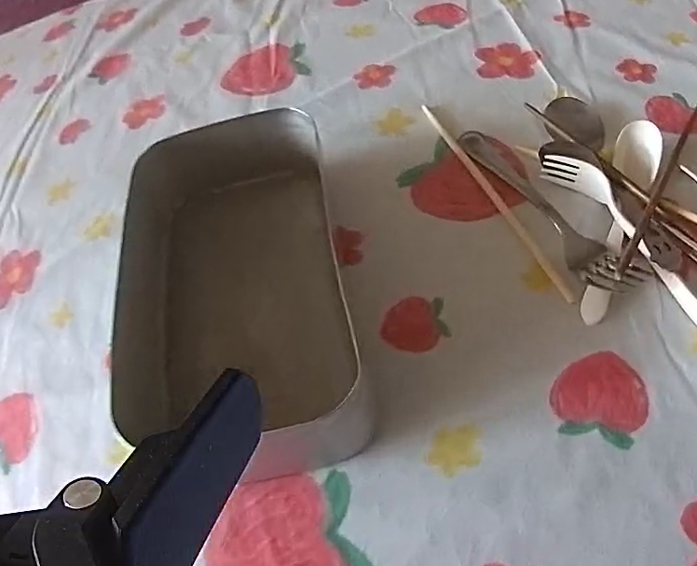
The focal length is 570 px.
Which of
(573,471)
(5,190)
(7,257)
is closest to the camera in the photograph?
(573,471)

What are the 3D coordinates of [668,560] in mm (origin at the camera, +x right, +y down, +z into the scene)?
(133, 132, 208)

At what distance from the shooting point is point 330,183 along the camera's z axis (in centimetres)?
38.3

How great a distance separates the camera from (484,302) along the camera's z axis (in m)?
0.307

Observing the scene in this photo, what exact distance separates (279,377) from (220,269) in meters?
0.086

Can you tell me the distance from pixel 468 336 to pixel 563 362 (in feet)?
0.170

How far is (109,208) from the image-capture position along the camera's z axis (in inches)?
16.16

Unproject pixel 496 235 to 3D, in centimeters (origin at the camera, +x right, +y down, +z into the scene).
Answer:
(8.7, -2.8, 33.2)

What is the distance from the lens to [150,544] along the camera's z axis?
0.263 ft

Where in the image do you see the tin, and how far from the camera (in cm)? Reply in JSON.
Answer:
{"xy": [234, 270], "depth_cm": 35.1}

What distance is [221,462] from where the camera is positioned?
106 mm

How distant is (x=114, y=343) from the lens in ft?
0.879

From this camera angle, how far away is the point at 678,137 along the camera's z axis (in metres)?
0.349

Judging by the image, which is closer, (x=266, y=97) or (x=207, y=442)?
(x=207, y=442)

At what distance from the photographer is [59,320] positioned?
35.7 cm

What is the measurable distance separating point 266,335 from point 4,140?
1.330 ft

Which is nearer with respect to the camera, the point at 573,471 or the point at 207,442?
the point at 207,442

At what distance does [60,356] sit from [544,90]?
39.7 centimetres
